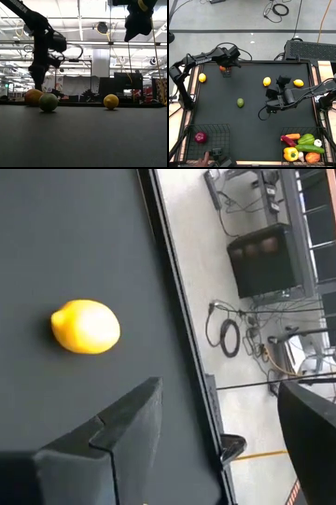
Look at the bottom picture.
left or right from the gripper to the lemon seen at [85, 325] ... left
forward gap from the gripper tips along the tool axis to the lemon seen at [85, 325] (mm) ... 169
